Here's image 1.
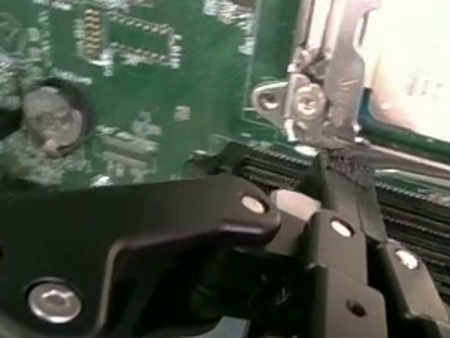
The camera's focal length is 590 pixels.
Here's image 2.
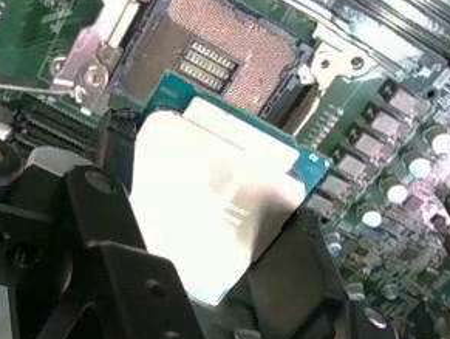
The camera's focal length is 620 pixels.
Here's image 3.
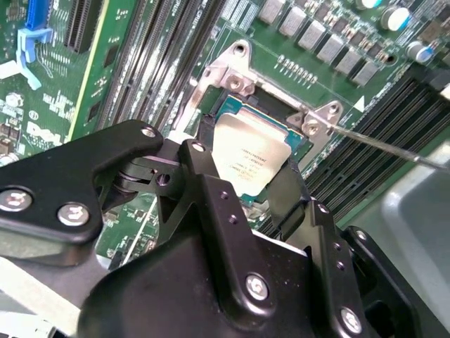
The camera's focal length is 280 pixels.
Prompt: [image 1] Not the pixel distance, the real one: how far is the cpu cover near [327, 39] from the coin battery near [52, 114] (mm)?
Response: 91

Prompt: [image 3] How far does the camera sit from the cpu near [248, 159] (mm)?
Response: 151

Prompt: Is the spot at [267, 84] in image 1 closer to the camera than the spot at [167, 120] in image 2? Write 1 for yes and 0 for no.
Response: 0

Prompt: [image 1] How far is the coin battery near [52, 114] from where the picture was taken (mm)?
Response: 192

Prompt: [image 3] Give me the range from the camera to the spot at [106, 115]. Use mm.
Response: 147

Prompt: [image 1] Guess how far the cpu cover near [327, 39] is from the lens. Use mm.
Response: 148

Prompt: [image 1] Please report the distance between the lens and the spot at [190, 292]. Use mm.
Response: 111

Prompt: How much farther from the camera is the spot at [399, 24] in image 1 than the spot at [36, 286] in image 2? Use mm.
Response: 33

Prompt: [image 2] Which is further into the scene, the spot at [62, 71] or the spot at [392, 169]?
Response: spot at [392, 169]

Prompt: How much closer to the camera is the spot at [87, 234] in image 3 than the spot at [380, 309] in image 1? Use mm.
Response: 35

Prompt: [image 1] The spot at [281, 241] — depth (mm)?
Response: 117

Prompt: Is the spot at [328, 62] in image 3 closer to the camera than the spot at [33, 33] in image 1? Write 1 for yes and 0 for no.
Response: 1

